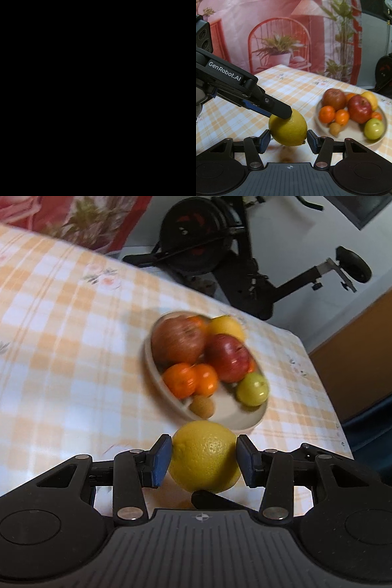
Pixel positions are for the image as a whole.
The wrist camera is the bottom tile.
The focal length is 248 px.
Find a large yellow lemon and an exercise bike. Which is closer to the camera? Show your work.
Large yellow lemon: at (205, 456), depth: about 14.8 cm
Exercise bike: at (241, 254), depth: about 113.1 cm
Depths: 14.8 < 113.1
Closer to the camera: large yellow lemon
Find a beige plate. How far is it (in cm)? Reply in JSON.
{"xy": [231, 414], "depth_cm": 33.0}
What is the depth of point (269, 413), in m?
0.387
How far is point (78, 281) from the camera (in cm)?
30.5
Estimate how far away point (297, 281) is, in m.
1.042
